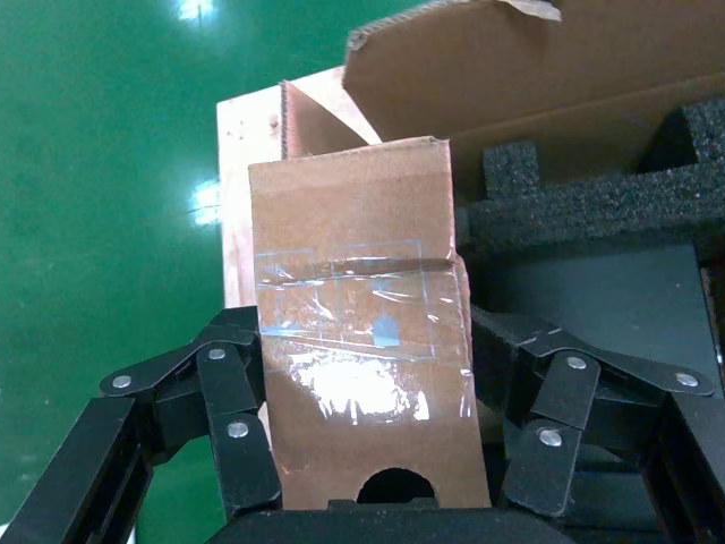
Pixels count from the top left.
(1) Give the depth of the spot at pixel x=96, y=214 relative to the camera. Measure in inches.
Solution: 21.3 inches
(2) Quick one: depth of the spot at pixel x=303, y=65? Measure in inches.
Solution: 19.0 inches
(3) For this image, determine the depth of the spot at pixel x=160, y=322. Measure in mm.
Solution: 504 millimeters
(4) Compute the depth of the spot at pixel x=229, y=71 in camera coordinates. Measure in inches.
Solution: 19.9 inches
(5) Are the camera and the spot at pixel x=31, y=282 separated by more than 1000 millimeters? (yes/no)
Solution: No
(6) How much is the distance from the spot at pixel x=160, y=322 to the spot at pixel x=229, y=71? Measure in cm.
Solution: 27.2 centimeters
